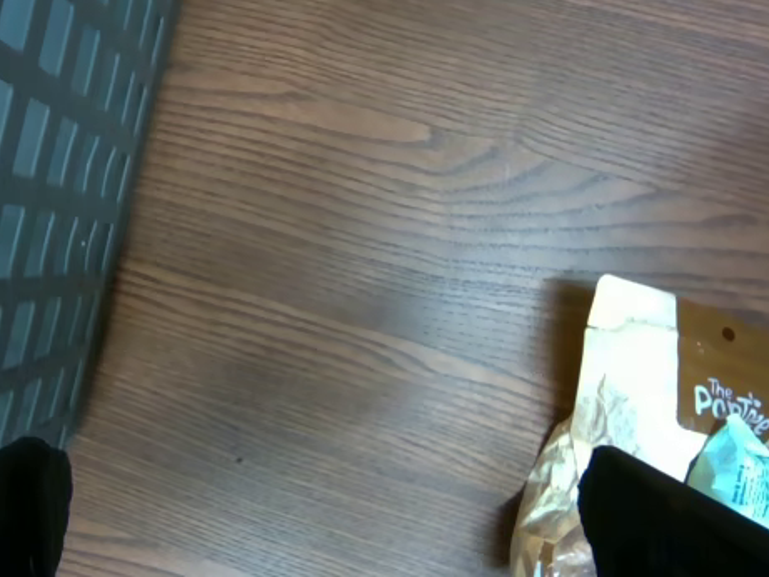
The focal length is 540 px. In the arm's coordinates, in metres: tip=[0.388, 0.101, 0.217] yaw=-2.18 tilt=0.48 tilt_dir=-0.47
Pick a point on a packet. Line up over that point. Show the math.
Packet: pixel (759, 484)
Going straight down, the gripper lands at: (342, 342)
Error right in the picture ≈ 0.186 m
Error up in the picture ≈ -0.052 m
Picture right, in the arm's axes = (cos(yaw), sin(yaw)) = (cos(-2.18), sin(-2.18)) = (-0.572, -0.820)
Picture up, in the arm's axes = (-sin(yaw), cos(yaw)) = (0.820, -0.572)
Move = error right × picture right + error up × picture up = 0.186 × (-0.572, -0.820) + (-0.052) × (0.820, -0.572) = (-0.149, -0.123) m
Target = tip + move = (0.388, 0.101) + (-0.149, -0.123) = (0.239, -0.022) m
Distance to move = √((-0.149)² + (-0.123)²) = 0.193 m
Already lined up (within 0.02 m)? 0.193 ≥ 0.02, so no
